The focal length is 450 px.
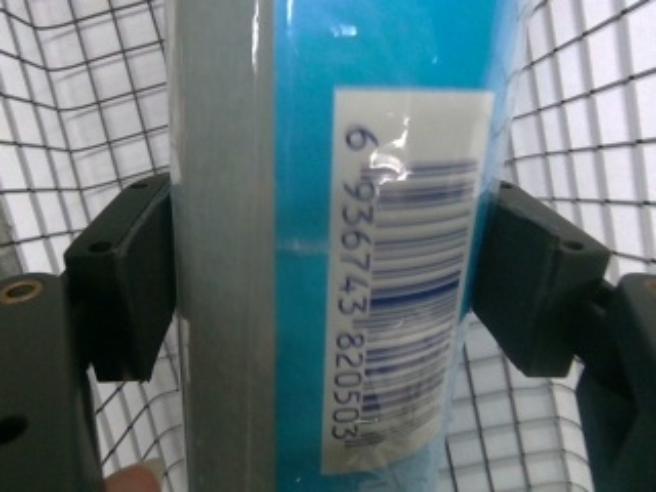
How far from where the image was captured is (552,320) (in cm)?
8.6

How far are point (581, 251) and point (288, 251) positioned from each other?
0.168 feet

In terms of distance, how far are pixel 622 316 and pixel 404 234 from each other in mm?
36

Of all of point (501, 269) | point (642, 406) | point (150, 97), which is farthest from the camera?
point (150, 97)

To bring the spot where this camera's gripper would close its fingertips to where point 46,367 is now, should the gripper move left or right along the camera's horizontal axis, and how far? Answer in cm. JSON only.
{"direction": "left", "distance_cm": 3.4}

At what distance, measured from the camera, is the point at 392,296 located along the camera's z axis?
8.1 cm

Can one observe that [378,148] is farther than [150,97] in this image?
No

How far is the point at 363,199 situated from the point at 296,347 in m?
0.029

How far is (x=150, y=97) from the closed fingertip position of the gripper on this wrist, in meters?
0.269

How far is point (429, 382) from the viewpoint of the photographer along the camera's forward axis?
90 mm

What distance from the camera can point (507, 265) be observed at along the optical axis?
0.095 metres

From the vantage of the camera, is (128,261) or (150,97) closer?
(128,261)

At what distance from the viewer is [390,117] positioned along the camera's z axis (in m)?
0.072

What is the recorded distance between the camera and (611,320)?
0.077 metres

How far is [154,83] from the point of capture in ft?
1.044

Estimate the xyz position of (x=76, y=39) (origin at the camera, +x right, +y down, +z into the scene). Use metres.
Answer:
(-0.183, -0.151, 0.309)

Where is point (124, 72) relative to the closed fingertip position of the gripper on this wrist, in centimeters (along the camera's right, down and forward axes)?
(-14.6, -12.3, 20.8)

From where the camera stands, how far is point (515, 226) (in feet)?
0.302

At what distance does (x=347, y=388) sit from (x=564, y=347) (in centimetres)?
4.2

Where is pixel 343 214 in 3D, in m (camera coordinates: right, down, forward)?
(0.002, -0.005, 0.074)

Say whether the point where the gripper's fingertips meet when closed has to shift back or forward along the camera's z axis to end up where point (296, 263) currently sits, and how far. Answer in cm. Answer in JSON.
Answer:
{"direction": "back", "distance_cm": 3.2}

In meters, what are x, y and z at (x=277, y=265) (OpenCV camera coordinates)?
(-0.009, 0.003, 0.076)

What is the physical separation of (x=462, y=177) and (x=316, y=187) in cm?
2.7

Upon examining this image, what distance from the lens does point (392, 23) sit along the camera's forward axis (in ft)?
0.223

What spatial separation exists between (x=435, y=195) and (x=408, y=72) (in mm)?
21

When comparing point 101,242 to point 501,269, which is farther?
point 501,269

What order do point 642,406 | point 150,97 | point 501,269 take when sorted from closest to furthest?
point 642,406 → point 501,269 → point 150,97
